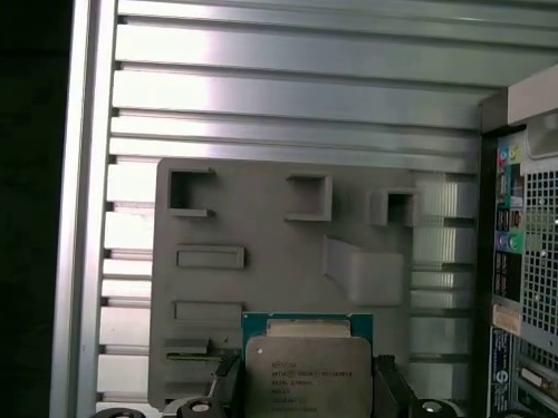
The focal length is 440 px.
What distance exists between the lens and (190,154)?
374mm

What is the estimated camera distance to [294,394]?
149 mm

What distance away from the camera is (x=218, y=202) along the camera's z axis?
0.37 m

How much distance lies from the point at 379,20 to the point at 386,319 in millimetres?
259

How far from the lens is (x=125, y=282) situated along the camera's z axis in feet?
1.22

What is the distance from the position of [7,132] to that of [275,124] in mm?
1065

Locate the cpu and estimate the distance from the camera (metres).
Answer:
(306, 389), 0.149 metres

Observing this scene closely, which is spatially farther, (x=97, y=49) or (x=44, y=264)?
(x=44, y=264)

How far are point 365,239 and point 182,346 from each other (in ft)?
0.57

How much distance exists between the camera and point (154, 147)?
37.2 cm

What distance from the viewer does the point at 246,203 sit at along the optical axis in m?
0.37

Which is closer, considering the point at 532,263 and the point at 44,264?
the point at 532,263

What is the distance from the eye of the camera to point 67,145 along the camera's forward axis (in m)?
0.37

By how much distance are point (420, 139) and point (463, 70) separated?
73 millimetres

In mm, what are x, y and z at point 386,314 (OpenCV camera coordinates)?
(92, 90, 378)

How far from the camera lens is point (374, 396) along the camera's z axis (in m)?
0.15

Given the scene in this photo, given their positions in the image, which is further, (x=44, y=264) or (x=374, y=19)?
(x=44, y=264)

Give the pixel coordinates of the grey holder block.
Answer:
(281, 251)

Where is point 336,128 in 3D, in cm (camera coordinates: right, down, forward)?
(5.0, -6.9, 38.1)
